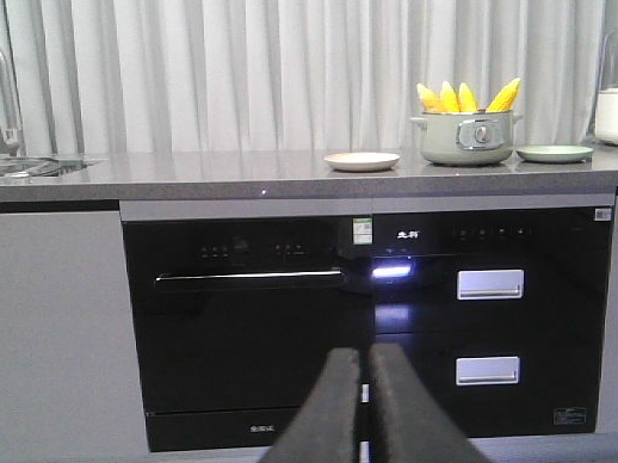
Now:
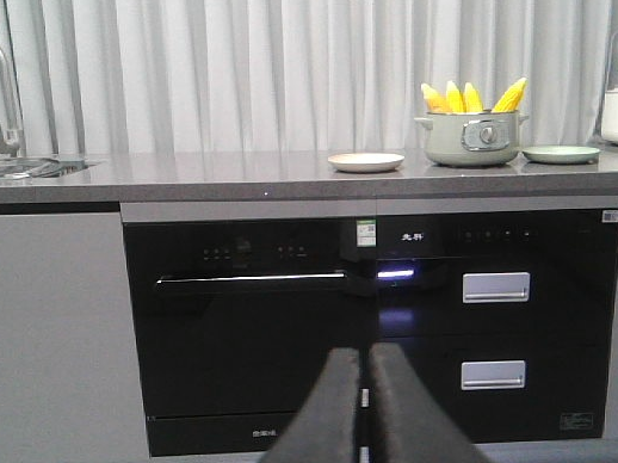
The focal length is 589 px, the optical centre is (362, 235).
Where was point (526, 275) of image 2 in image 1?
[520, 272]
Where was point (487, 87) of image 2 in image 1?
[482, 88]
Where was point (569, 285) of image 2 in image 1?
[562, 282]
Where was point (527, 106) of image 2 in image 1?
[521, 106]
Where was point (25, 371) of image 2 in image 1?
[26, 368]
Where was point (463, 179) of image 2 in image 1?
[458, 178]
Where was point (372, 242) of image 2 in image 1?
[369, 240]
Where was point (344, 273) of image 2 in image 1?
[340, 271]
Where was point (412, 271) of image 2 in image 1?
[408, 268]
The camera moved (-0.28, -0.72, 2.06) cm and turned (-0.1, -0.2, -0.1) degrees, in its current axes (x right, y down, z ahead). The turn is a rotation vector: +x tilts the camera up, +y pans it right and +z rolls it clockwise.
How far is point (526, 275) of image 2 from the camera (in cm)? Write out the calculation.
Same point in image 1: (520, 272)
Lens distortion: small
Corrected for the turn = (520, 272) rotated by (0.1, 0.2, 0.1) degrees = (522, 271)
Shift in x = 522 - 526 = -4 px, too small to triangulate
Estimated depth ≈ 144.6 cm
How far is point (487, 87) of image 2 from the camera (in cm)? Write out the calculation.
Same point in image 1: (482, 88)
Lens distortion: small
Corrected for the turn = (482, 88) rotated by (0.1, 0.2, 0.1) degrees = (484, 87)
Shift in x = 484 - 487 = -3 px, too small to triangulate
Estimated depth ≈ 192.8 cm
